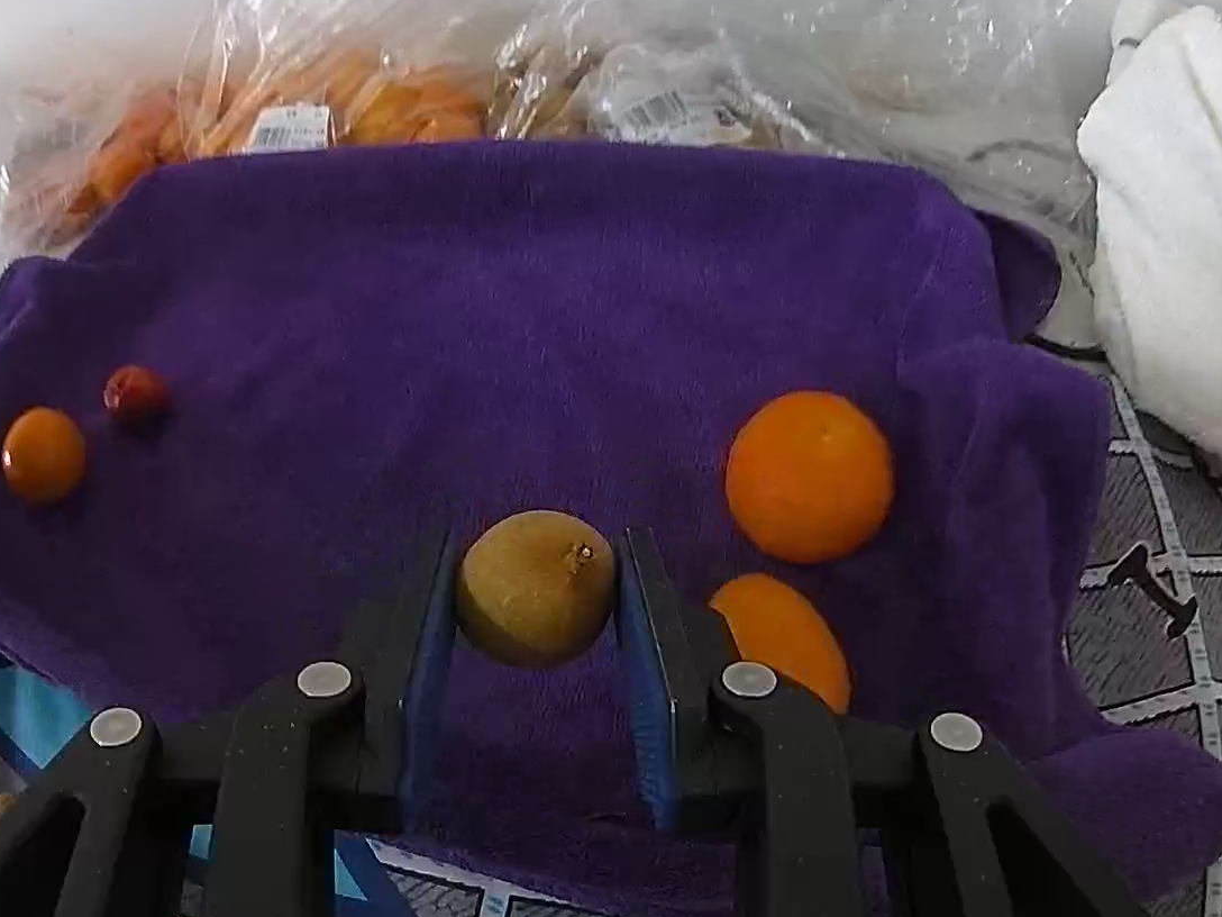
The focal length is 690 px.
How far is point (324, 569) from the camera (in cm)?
16.8
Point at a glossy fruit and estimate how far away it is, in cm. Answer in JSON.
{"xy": [812, 482], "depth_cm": 13.8}
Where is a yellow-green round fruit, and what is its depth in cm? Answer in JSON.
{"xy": [537, 583], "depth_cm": 10.2}
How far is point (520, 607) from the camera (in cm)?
10.1
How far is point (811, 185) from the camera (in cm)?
20.8
